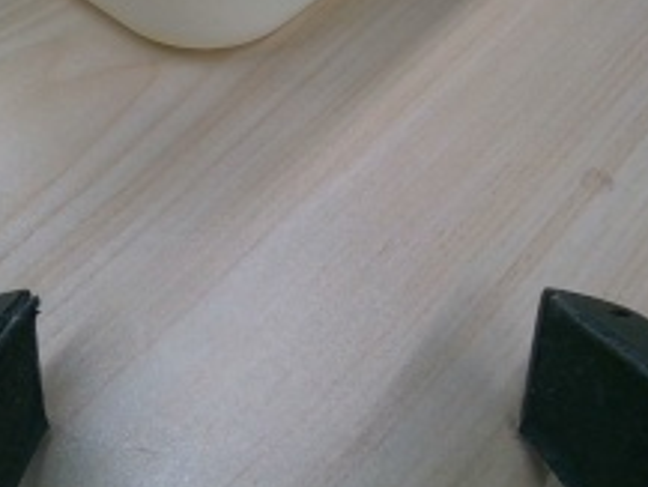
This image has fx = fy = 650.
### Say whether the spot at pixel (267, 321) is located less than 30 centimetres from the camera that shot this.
Yes

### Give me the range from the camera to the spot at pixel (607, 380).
7.8 centimetres

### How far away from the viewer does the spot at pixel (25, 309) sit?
8.0 centimetres

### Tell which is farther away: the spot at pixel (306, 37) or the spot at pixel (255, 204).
The spot at pixel (306, 37)

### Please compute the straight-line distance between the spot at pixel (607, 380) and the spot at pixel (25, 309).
7.1 centimetres

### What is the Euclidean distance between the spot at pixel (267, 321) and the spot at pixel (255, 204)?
2.5 centimetres

